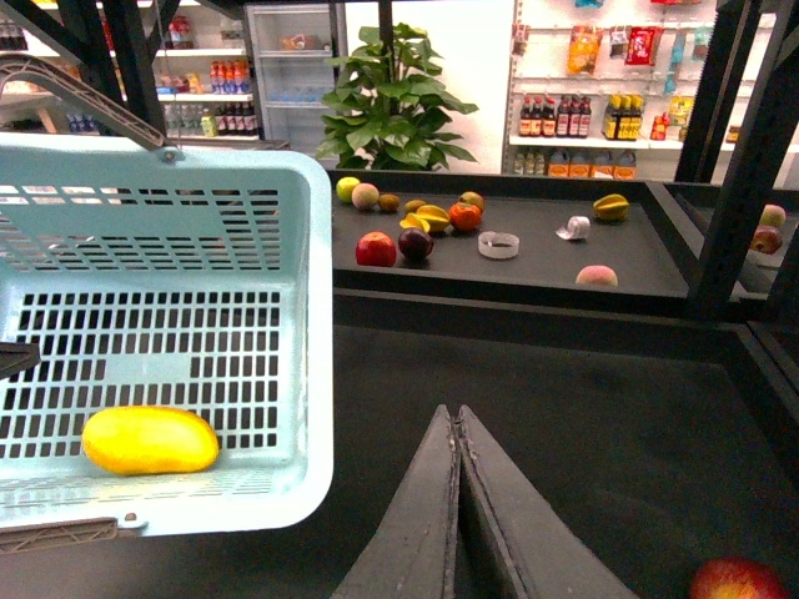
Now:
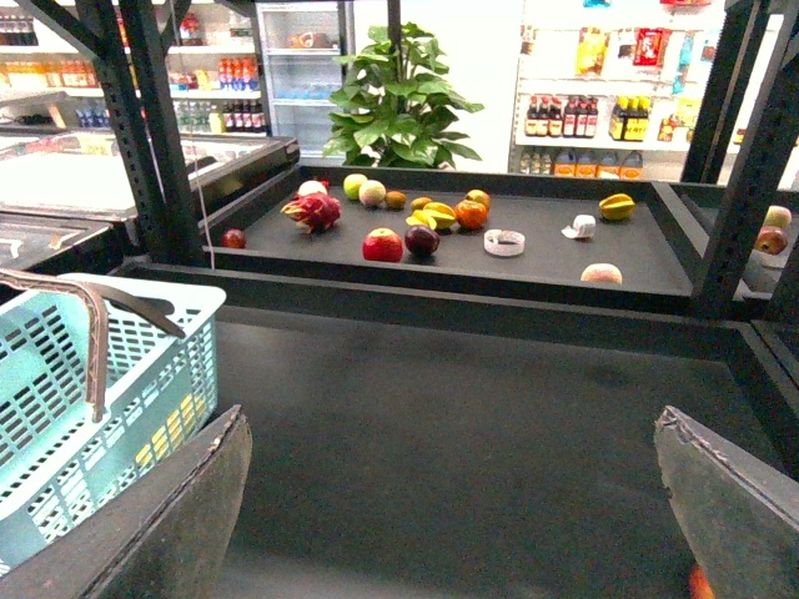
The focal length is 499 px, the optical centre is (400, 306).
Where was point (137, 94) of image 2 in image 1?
[124, 98]
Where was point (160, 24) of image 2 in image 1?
[146, 28]
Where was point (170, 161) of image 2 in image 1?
hidden
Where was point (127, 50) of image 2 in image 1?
[113, 54]
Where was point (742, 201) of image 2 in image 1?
[737, 201]
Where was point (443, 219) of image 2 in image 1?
[437, 221]
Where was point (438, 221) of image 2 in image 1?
[432, 224]
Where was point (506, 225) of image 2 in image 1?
[500, 227]
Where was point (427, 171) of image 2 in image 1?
[420, 173]
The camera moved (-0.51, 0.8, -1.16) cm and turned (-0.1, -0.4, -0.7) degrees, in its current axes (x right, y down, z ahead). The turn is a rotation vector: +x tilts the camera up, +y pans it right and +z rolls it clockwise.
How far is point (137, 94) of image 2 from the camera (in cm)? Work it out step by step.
In image 1: (124, 98)
Lens distortion: small
Corrected for the turn = (124, 98) rotated by (0.1, 0.4, 0.7) degrees = (131, 94)
Disparity in x = 131 - 137 = -6 px, too small to triangulate
Estimated depth ≈ 86.2 cm
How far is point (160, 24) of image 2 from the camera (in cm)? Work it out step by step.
In image 1: (146, 28)
Lens distortion: small
Corrected for the turn = (146, 28) rotated by (0.1, 0.4, 0.7) degrees = (154, 25)
Disparity in x = 154 - 160 = -6 px, too small to triangulate
Estimated depth ≈ 85.7 cm
